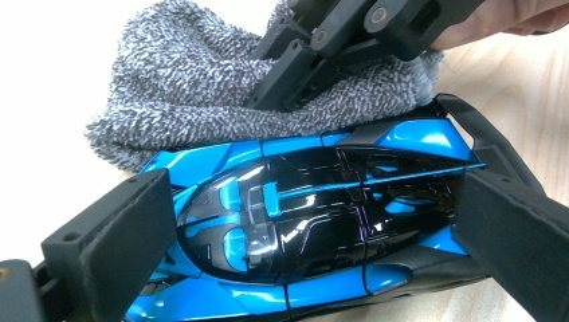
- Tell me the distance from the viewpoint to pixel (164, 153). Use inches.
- about 4.3 inches
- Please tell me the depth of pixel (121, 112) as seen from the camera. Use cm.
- about 11.0 centimeters
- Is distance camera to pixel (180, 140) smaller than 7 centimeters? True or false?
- false
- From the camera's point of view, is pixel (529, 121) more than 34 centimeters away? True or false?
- false
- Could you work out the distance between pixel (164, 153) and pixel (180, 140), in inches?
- about 0.3 inches
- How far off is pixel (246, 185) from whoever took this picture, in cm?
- about 10.0 centimeters
